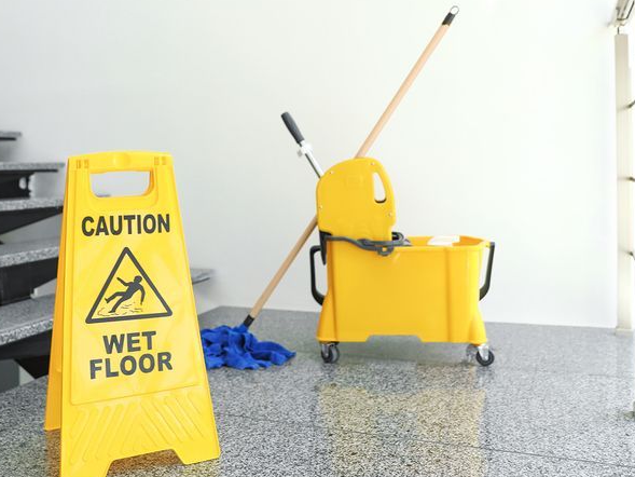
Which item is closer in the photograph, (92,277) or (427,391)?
(92,277)

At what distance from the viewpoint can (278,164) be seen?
2917 millimetres

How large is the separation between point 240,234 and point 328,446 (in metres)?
1.59

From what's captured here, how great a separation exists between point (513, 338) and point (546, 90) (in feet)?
3.00

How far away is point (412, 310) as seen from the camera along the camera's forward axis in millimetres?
2104

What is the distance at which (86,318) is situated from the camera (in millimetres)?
1349

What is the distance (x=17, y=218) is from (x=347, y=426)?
1.68m

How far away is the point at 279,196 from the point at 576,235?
3.79 feet

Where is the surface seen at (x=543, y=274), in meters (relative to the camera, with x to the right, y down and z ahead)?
(0.84, 0.13, 2.66)

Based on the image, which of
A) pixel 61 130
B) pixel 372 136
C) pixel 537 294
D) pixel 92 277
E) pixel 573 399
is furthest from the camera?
pixel 61 130

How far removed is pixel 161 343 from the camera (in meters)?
1.41

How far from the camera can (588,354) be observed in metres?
2.27

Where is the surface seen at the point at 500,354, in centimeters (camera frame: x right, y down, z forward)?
(58, 37, 228)

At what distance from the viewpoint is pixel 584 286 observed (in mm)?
2629

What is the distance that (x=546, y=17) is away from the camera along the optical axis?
2584 mm

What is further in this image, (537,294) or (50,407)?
(537,294)

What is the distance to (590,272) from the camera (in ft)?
8.59

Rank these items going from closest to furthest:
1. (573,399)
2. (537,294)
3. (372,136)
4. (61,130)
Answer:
(573,399) → (372,136) → (537,294) → (61,130)

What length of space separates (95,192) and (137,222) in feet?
6.12

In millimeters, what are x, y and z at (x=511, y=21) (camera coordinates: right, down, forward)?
(723, -814, 2621)

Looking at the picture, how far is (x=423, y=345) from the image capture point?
2.37 m

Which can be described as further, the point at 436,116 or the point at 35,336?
the point at 436,116

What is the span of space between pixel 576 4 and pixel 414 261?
1.22m
